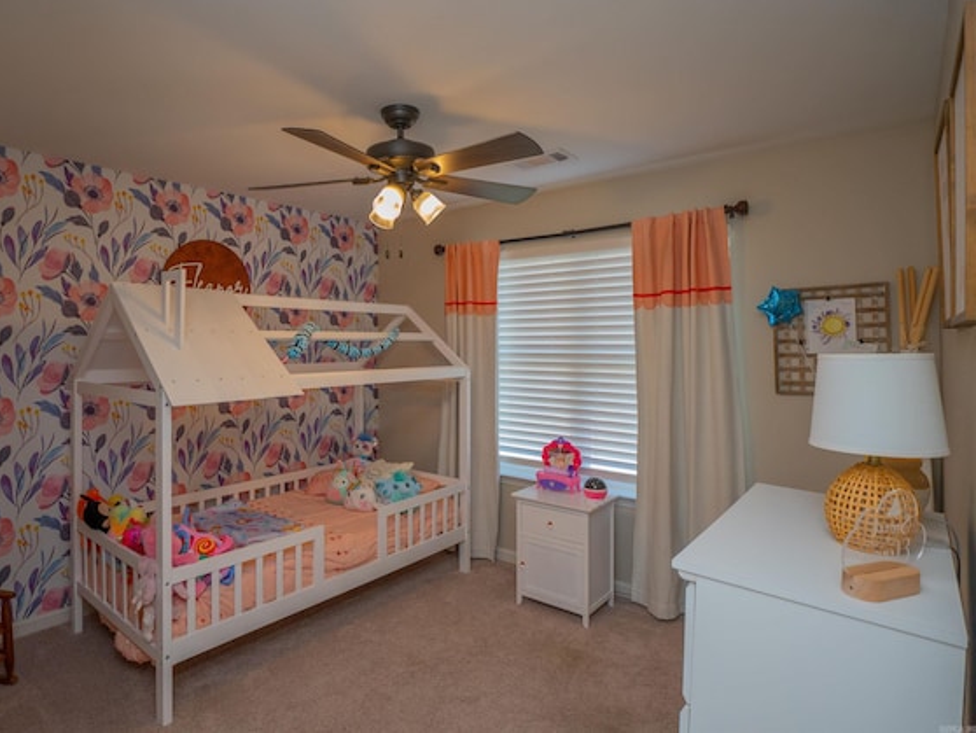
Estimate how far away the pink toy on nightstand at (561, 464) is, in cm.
341.0
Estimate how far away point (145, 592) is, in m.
2.357
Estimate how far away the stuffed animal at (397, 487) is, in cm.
351.7
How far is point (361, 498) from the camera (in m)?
3.414
